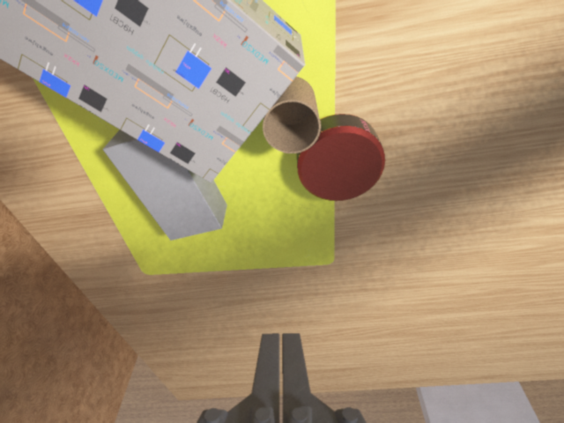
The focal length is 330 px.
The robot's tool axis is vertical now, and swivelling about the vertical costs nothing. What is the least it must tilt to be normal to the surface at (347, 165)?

approximately 0 deg

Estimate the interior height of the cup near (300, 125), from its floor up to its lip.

approximately 5.2 cm

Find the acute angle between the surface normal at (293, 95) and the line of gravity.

approximately 90 deg

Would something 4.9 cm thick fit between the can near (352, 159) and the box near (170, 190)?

yes

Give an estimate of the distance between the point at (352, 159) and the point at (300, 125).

approximately 6.0 cm

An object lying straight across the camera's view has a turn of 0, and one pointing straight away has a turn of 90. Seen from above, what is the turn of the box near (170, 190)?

approximately 73 deg

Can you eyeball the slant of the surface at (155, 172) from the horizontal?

approximately 0 deg

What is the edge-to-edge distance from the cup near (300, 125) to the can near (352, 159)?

approximately 0.6 cm

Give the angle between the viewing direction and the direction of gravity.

approximately 40 deg

